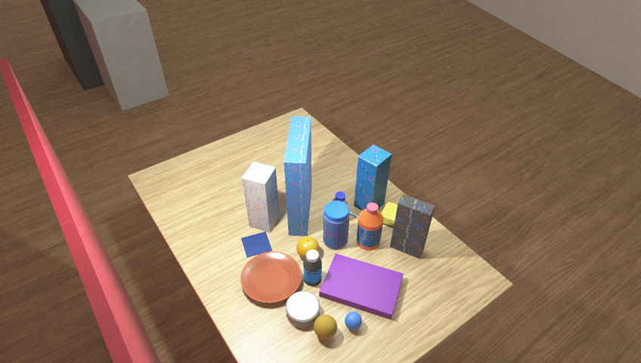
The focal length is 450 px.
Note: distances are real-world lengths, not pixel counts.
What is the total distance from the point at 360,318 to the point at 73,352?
1236mm

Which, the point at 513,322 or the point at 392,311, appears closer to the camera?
the point at 392,311

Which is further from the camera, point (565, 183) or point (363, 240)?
point (565, 183)

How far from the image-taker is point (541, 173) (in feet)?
8.00

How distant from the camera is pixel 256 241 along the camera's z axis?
1.29 m

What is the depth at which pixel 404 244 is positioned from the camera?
1.24 m

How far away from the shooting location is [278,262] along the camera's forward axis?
122.8 centimetres

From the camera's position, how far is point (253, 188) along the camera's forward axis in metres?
1.21

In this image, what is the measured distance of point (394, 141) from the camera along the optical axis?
8.636ft

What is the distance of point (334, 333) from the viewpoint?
3.454 feet

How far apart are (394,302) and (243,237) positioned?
46.7 cm

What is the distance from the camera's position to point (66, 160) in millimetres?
2488

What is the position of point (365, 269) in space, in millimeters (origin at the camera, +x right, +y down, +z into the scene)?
(120, 236, 1194)

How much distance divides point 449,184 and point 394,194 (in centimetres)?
103.8

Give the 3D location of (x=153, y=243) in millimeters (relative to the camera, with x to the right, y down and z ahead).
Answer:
(-772, 289, 2066)

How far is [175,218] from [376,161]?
62.7 centimetres

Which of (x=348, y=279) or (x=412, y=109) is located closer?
(x=348, y=279)
